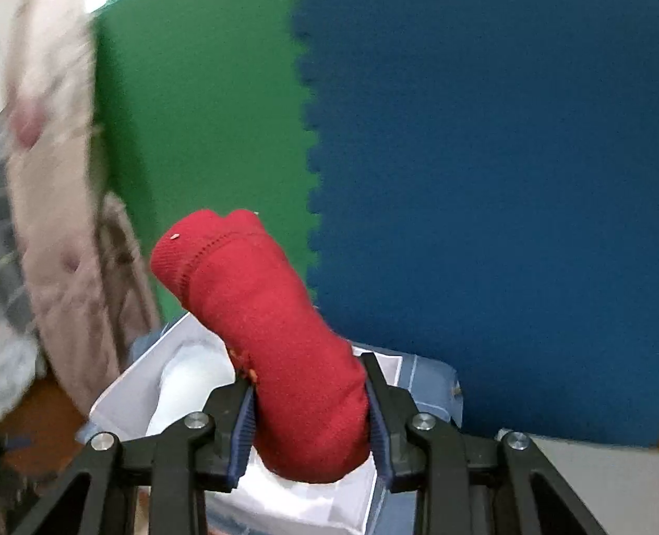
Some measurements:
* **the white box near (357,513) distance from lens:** 20.5 centimeters.
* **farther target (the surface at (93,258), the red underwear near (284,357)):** The surface at (93,258).
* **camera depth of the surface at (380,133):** 43.2 centimeters.
